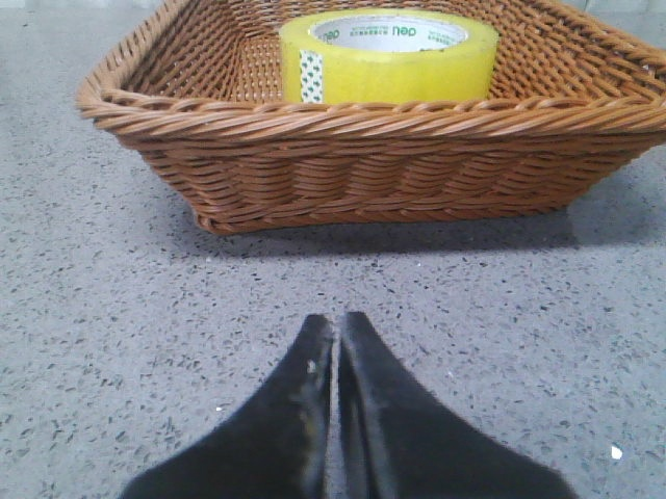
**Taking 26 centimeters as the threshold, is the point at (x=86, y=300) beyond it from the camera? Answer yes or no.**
no

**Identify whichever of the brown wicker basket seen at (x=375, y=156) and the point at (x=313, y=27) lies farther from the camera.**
the point at (x=313, y=27)

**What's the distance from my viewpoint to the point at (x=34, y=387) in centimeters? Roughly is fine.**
16 centimeters

